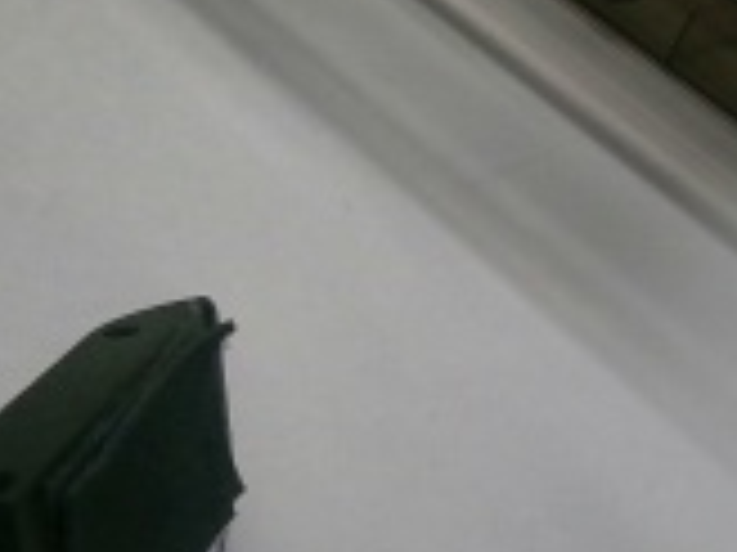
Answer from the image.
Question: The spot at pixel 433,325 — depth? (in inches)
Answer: 7.6 inches.

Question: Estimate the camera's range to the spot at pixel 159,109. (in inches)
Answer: 8.7 inches.

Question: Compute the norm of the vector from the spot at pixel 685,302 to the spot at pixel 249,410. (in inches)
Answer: 4.3 inches.

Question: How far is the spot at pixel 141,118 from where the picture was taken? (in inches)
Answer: 8.5 inches.

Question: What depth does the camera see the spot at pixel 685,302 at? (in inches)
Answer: 8.7 inches.

